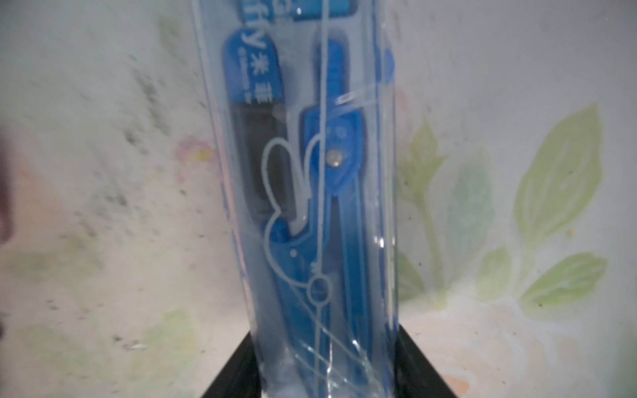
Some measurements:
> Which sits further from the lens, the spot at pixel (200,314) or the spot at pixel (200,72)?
The spot at pixel (200,314)
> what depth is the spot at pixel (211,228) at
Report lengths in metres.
Approx. 0.103 meters
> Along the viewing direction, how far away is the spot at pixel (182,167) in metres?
Approx. 0.098 meters
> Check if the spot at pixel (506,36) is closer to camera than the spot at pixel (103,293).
Yes
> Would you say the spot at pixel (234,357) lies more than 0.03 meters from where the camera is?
Yes
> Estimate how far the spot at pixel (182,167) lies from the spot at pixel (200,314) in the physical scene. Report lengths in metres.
Approx. 0.069 meters
